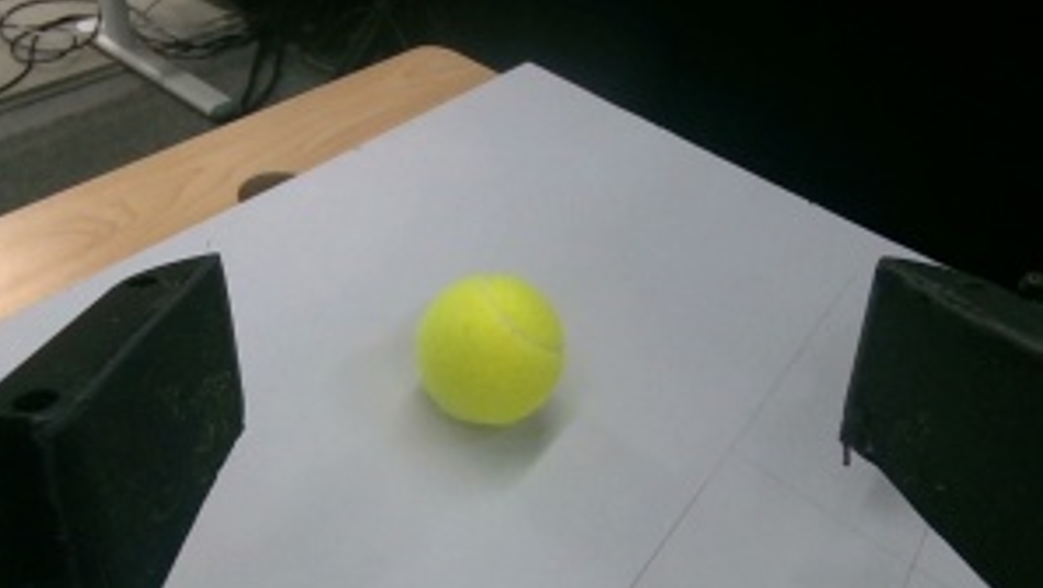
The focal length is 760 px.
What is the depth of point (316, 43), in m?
1.874
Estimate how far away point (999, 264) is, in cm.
92.2
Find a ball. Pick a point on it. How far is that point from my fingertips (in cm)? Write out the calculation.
Where the fingertips would meet: at (529, 330), depth ≈ 10.8 cm
Ball: at (491, 355), depth ≈ 31.3 cm
Forward = object depth - fingertip depth = 31.3 - 10.8 = 20.5 cm
Right of the fingertips ≈ -0.7 cm
Down from the fingertips ≈ 0.1 cm
Distance = √(forward² + right² + down²) = √(20.5² + (-0.7)² + 0.1²) = 20.5 cm
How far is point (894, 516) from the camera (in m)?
0.355
